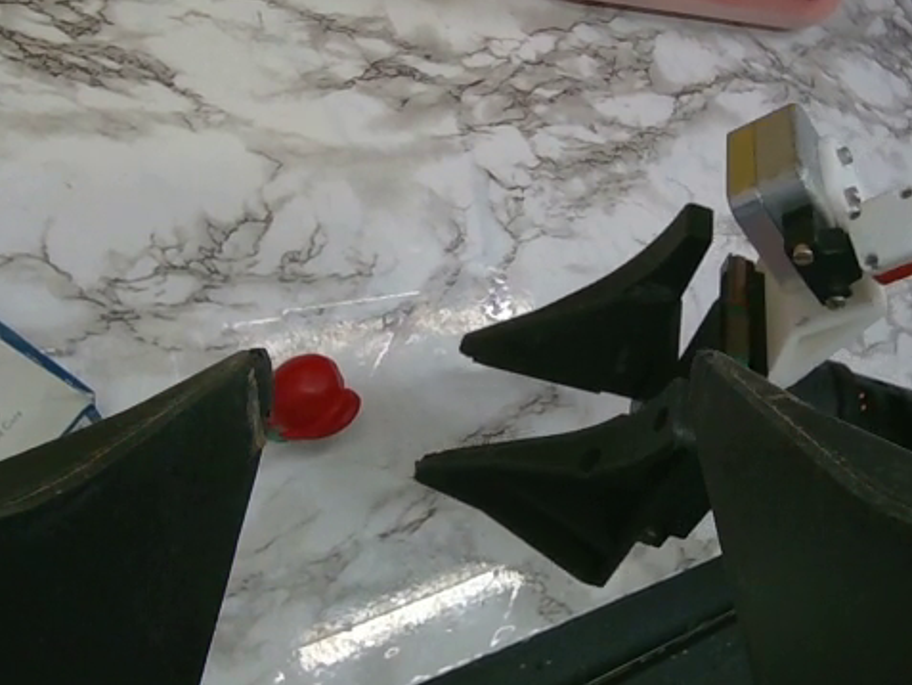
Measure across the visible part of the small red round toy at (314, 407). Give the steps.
Actual size ≈ 3.4 cm
Edge pixels: (314, 354), (314, 439)
Size in pixels = 439 - 354 = 85 px
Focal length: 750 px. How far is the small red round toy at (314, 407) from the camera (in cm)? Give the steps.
Distance from the camera = focal length · actual size / size in pixels = 750 · 3.4 / 85 = 30.0 cm
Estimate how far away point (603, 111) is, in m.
0.50
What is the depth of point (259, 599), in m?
0.31
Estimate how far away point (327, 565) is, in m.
0.33
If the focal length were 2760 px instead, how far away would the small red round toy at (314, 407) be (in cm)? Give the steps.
Distance from the camera = focal length · actual size / size in pixels = 2760 · 3.4 / 85 = 110.4 cm
